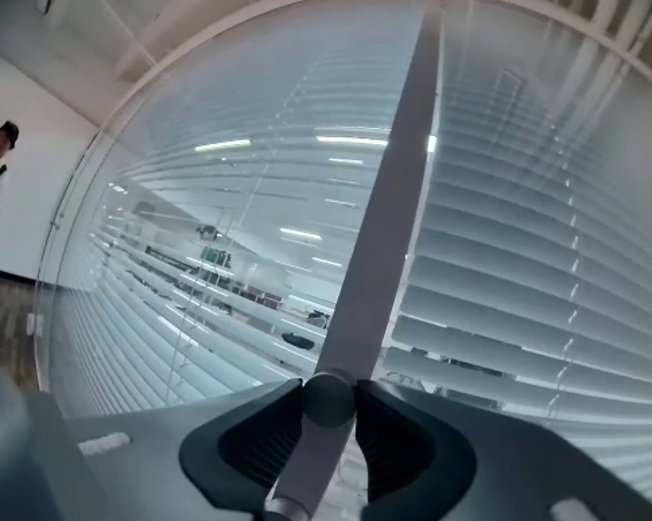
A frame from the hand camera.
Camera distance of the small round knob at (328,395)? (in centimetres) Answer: 9.2 centimetres or so.
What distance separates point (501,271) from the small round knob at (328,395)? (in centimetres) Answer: Around 14.5 centimetres.
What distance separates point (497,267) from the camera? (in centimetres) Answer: That's 12.2 centimetres.
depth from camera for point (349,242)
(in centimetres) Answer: Roughly 17.9 centimetres from the viewpoint.
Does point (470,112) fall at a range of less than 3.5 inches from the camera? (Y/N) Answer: N.
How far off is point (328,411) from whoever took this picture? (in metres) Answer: About 0.091 metres.
